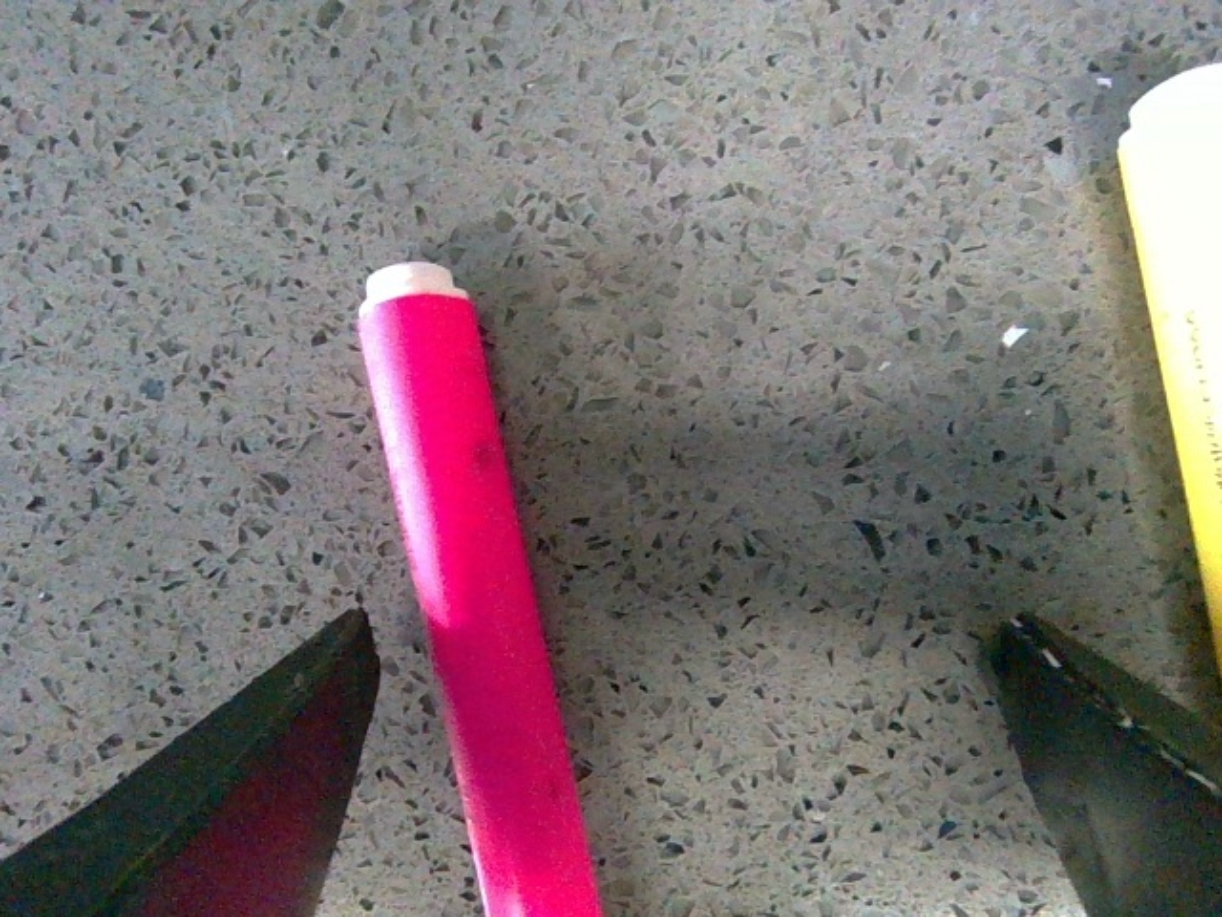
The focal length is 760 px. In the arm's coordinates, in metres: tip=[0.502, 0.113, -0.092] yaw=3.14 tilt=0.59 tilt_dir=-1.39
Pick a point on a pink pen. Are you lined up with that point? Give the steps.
Pink pen: pixel (422, 348)
Where the gripper would land: (673, 631)
Error right in the image ≈ -0.032 m
Error up in the image ≈ 0.037 m
Image right, in the arm's axes = (cos(yaw), sin(yaw)) = (cos(3.14), sin(3.14)) = (-1.000, 0.002)
Image up, in the arm's axes = (-sin(yaw), cos(yaw)) = (-0.002, -1.000)
Move = error right × image right + error up × image up = -0.032 × (-1.000, 0.002) + 0.037 × (-0.002, -1.000) = (0.032, -0.037) m
New position = tip + move = (0.502, 0.113) + (0.032, -0.037) = (0.534, 0.076) m
Distance to move = √(0.032² + (-0.037)²) = 0.049 m
Lined up (within 0.02 m)? 0.049 ≥ 0.02, so no
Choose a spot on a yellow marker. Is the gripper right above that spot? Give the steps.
Yellow marker: pixel (1173, 142)
Where the gripper would land: (673, 631)
Error right in the image ≈ 0.059 m
Error up in the image ≈ 0.061 m
Image right, in the arm's axes = (cos(yaw), sin(yaw)) = (cos(3.14), sin(3.14)) = (-1.000, 0.002)
Image up, in the arm's axes = (-sin(yaw), cos(yaw)) = (-0.002, -1.000)
Move = error right × image right + error up × image up = 0.059 × (-1.000, 0.002) + 0.061 × (-0.002, -1.000) = (-0.059, -0.061) m
New position = tip + move = (0.502, 0.113) + (-0.059, -0.061) = (0.443, 0.052) m
Distance to move = √((-0.059)² + (-0.061)²) = 0.085 m
Lined up (within 0.02 m)? 0.085 ≥ 0.02, so no
